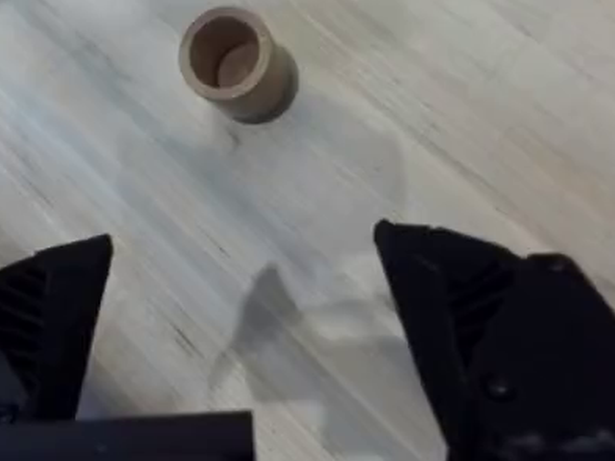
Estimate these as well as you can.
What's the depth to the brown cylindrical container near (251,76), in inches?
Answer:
13 in
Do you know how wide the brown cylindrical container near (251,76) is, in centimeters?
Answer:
5 cm
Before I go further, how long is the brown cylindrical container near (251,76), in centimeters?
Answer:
8 cm
